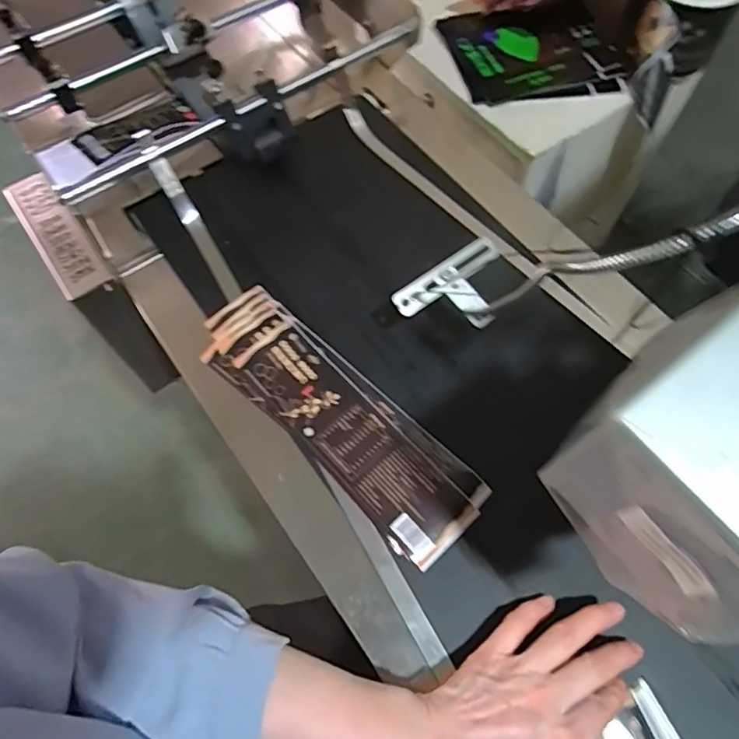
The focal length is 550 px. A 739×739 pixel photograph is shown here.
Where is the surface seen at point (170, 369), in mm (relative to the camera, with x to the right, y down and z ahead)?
(-254, 0, 706)

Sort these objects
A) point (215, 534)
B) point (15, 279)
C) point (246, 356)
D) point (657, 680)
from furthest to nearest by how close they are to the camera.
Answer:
point (15, 279)
point (215, 534)
point (246, 356)
point (657, 680)

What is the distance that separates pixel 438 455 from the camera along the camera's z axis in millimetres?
459

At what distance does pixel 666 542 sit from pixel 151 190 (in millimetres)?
562

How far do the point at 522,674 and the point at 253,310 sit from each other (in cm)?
36.2

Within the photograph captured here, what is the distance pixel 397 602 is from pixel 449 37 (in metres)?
0.852

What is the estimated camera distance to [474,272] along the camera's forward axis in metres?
0.471

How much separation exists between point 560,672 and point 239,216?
511 mm

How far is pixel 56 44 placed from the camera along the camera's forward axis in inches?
24.15

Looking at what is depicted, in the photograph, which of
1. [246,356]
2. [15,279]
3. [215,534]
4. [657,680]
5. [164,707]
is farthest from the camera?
[15,279]

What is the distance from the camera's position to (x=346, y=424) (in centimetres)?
46.3

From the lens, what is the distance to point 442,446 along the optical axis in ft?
1.529

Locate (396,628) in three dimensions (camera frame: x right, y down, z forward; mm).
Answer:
(20, 193, 411)

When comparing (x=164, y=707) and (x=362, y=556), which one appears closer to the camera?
(x=164, y=707)

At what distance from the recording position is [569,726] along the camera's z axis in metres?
0.335

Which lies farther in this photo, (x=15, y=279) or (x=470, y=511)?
(x=15, y=279)

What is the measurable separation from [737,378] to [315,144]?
48.4 centimetres

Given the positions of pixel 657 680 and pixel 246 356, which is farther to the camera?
pixel 246 356

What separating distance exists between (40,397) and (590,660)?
1201 millimetres

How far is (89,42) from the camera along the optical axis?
0.630 m

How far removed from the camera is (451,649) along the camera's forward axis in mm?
401

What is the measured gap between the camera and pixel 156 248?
2.010 ft

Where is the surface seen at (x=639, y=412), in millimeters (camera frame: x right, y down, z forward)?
(100, 16, 205)
